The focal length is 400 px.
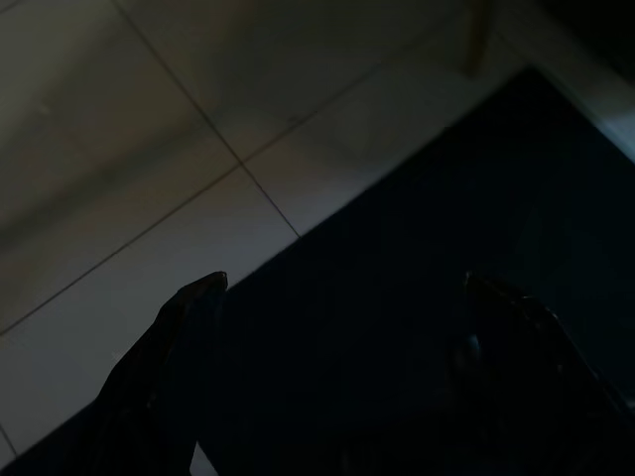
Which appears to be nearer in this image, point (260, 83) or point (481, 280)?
point (481, 280)

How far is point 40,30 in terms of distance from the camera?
30.01 inches

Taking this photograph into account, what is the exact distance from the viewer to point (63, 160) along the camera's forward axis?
2.399 feet

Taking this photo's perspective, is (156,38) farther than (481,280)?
Yes

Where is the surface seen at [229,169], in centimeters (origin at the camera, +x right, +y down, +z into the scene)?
(-15.2, -12.3, 69.4)

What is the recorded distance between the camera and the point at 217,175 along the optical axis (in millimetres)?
692

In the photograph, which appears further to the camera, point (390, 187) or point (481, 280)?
point (390, 187)

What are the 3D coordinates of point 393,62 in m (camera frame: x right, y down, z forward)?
(0.147, -0.340, 0.760)

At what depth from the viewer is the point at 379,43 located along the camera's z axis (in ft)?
2.52

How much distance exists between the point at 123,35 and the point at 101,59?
0.06m

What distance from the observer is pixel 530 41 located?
29.84 inches

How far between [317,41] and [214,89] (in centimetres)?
22.0

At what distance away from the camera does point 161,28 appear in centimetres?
76.6

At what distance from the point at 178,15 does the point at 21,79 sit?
32.3 cm

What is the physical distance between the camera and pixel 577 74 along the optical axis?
2.463 ft

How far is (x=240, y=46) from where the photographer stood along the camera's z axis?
0.76 meters

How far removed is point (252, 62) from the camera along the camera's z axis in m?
0.76

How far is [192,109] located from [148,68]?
0.418ft

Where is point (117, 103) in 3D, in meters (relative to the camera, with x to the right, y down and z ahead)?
(-0.377, -0.257, 0.745)

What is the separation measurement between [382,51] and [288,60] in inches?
7.23

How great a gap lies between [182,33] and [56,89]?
0.26m
